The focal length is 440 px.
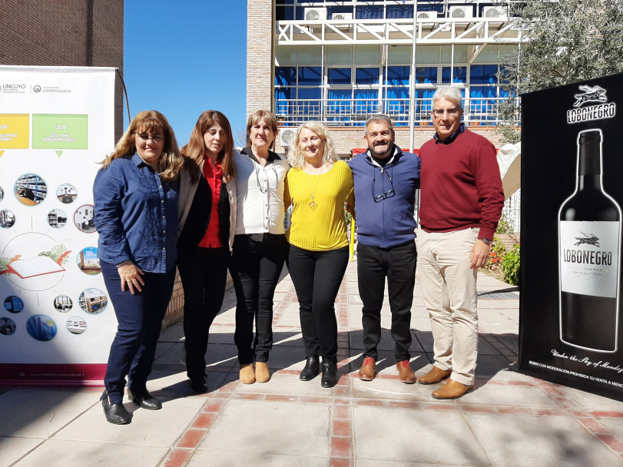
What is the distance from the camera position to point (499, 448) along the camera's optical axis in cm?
240

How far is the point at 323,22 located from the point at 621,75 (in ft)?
58.4

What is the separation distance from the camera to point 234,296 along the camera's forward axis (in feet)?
22.1

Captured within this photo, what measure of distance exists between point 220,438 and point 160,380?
3.41ft

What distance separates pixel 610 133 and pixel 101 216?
3246mm

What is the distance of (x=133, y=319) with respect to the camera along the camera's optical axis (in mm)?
2607

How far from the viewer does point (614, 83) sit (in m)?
2.91

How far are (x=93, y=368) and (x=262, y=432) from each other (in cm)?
142

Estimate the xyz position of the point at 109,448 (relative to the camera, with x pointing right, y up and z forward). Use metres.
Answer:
(-1.07, -1.13, 2.35)

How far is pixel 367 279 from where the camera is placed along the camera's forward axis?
330 cm

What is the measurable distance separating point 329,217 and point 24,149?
215cm

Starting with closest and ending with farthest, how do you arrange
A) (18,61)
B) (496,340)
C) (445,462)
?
(445,462)
(496,340)
(18,61)

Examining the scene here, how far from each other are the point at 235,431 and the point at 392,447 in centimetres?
88

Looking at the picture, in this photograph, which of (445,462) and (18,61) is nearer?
(445,462)

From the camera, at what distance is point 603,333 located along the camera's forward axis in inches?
119

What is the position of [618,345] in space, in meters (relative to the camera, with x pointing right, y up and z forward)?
(2.03, -0.74, 2.95)

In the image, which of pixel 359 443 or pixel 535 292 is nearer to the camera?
pixel 359 443

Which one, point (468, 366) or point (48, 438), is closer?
point (48, 438)

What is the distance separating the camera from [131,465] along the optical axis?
2197 mm

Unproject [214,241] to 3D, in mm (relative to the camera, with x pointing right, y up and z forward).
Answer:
(-662, -55, 3037)

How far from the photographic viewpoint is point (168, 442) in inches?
95.2

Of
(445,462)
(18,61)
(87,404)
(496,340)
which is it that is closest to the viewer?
(445,462)

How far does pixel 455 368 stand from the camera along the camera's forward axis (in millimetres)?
3115
